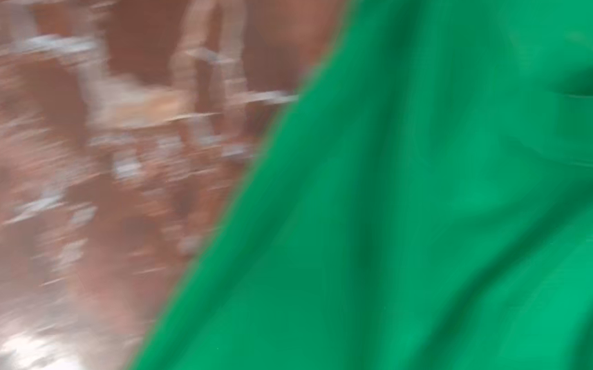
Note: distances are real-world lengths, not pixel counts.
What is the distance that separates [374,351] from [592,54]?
0.144 metres

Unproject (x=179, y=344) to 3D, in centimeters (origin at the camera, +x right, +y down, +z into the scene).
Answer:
(-4.5, 5.7, 17.2)

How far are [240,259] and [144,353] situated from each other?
0.049 metres

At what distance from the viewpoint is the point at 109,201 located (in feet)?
0.560

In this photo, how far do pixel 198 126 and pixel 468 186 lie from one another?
0.108 m

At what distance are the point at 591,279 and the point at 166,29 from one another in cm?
19.0

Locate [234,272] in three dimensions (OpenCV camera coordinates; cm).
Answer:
(-2.5, 3.2, 17.7)

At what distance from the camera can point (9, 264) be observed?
0.163 m

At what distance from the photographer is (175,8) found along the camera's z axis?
179 mm

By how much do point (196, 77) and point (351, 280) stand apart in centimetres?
9.5

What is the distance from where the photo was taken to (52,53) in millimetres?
170

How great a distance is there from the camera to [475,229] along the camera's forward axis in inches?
7.43

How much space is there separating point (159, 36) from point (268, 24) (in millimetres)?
43

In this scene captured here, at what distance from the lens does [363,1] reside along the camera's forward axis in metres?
0.193

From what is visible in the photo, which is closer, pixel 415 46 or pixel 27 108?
pixel 27 108

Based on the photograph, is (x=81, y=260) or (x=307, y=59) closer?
(x=81, y=260)

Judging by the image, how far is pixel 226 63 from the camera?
182 mm

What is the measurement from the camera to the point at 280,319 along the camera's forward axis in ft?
0.584

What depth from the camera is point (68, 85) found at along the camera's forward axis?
0.558 ft

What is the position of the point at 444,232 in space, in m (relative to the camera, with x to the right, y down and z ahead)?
(0.056, 0.017, 0.186)
